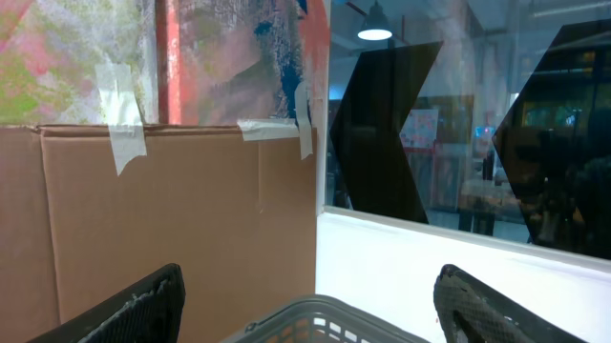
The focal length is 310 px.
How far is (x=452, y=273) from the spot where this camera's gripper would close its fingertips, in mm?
42

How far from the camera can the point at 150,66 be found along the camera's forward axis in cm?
49.6

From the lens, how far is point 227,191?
0.633 meters

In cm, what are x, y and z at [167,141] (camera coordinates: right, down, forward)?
(-23.8, -5.1, 52.4)

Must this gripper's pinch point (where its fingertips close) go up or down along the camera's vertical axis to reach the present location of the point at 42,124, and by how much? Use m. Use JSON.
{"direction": "up", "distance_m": 0.095}

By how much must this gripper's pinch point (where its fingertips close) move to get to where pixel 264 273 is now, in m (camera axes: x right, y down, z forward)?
(-0.102, 0.212, 0.647)

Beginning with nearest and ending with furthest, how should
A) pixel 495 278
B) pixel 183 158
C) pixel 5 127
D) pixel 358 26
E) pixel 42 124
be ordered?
pixel 5 127, pixel 42 124, pixel 183 158, pixel 495 278, pixel 358 26

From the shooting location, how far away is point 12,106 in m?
0.375

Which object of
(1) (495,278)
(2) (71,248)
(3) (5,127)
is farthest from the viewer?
(1) (495,278)

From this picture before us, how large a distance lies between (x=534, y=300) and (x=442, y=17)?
62.4cm

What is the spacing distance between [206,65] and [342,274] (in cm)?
63.6

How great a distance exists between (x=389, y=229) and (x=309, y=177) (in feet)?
0.815

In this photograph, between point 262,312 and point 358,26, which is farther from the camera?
point 358,26

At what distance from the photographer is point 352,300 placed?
2.800ft

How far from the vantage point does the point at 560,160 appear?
58.5 cm

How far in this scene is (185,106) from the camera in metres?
0.549

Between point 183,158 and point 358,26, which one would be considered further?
point 358,26

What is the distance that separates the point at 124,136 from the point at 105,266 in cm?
19.9

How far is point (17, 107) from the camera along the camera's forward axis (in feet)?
1.244

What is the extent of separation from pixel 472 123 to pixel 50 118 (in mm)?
748

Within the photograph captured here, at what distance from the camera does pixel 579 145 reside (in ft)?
1.860

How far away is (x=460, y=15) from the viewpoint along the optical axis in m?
0.667

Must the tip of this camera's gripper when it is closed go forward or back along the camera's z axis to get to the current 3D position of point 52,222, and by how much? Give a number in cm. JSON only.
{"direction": "forward", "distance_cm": 31.4}

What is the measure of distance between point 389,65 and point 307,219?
458 mm

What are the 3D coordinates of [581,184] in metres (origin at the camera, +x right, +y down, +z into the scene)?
(0.510, 0.024, 0.571)

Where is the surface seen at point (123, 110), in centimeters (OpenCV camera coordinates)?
(-28.0, -9.3, 46.9)

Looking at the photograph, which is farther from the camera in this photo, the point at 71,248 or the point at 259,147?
the point at 259,147
